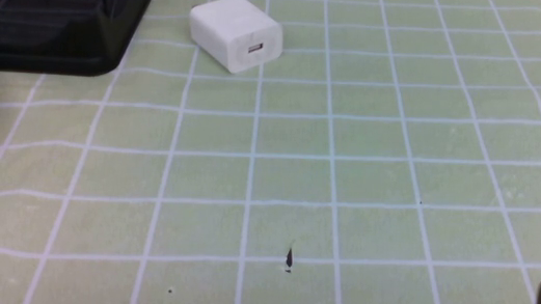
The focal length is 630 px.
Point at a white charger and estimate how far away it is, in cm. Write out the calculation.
Position in the image: (230, 27)
Edges: (204, 4), (269, 61)
Size in pixels = sqrt((269 - 204)**2 + (61 - 4)**2) = 86 px
Physical size ~ 6.3 cm
Distance from the camera = focal length * physical size / size in pixels = 630 * 6.3 / 86 = 46.2 cm
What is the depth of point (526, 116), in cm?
43.6
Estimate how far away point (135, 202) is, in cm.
35.0
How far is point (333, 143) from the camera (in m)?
0.400
